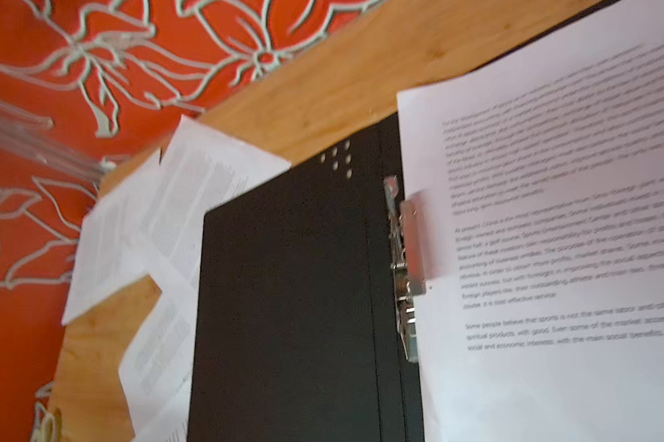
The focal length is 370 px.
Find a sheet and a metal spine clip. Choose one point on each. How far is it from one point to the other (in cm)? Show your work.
Sheet: pixel (650, 311), depth ≈ 19.4 cm
Metal spine clip: pixel (406, 263), depth ≈ 28.1 cm
Difference in the image plane ≈ 11.4 cm
Depth difference = 28.1 - 19.4 = 8.7 cm
Distance = √(difference in the image plane² + depth difference²) = √(11.4² + 8.7²) = 14.3 cm
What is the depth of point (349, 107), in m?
0.37
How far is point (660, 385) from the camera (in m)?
0.18
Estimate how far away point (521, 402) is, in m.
0.22
